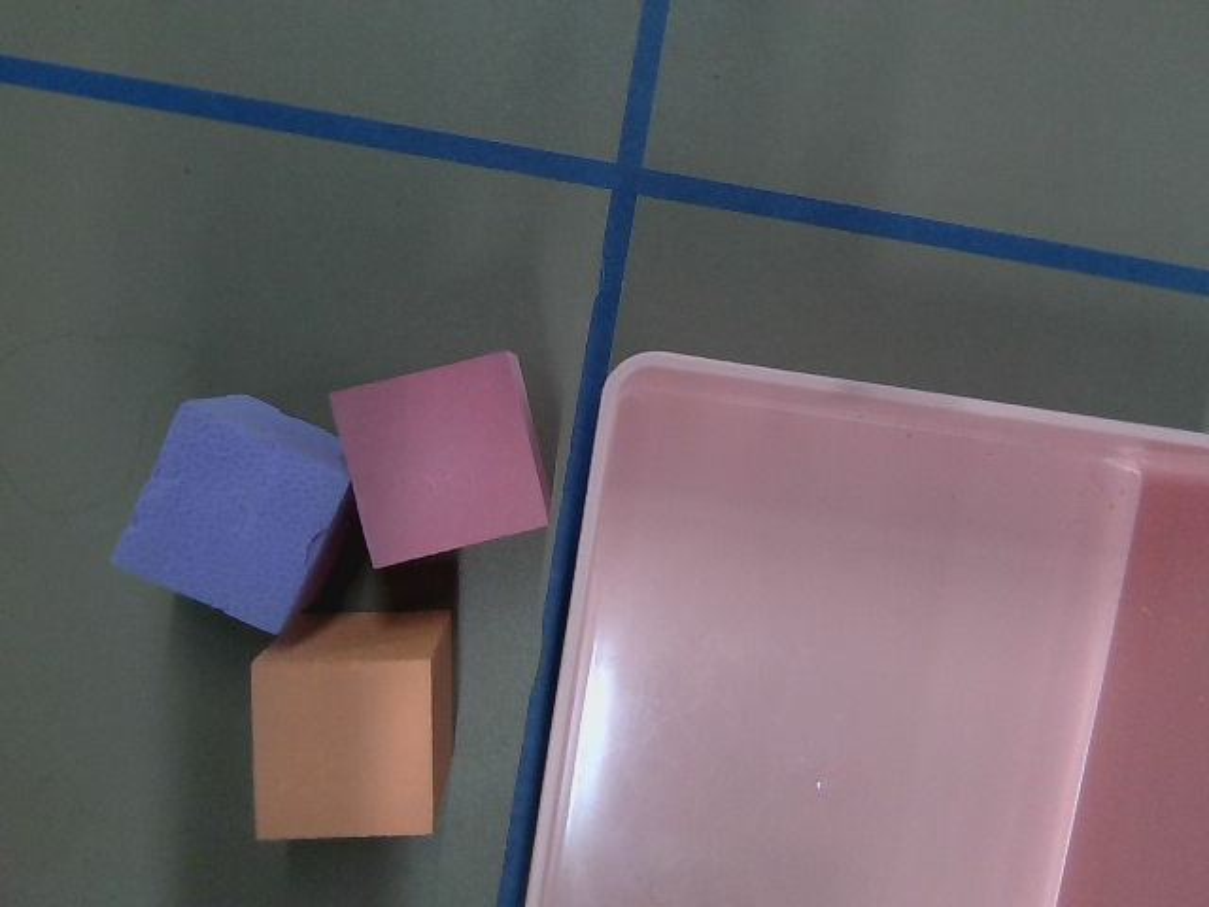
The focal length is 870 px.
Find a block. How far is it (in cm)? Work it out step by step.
Position in the image: (354, 684)
Opposite edges: (352, 613), (352, 836)
Size in pixels = 836 − 613 = 223 px
Actual size ≈ 8.1 cm
Distance from the camera = focal length × actual size / size in pixels = 870 × 8.1 / 223 = 31.6 cm
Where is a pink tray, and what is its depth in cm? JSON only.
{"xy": [888, 650], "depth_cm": 36.2}
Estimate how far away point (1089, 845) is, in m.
0.366
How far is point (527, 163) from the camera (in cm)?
33.6
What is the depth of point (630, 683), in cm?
35.8
